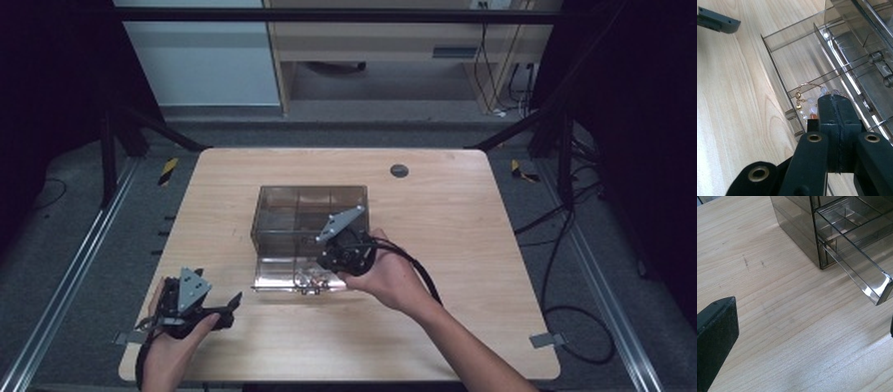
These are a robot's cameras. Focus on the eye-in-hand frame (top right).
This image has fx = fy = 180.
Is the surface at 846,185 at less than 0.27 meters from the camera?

Yes

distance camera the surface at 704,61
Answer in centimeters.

27.6 centimeters

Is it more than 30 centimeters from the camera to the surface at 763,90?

No

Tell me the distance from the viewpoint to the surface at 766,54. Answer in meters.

0.269 meters

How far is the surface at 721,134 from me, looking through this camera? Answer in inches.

9.0 inches

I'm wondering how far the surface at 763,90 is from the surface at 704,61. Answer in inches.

4.1 inches

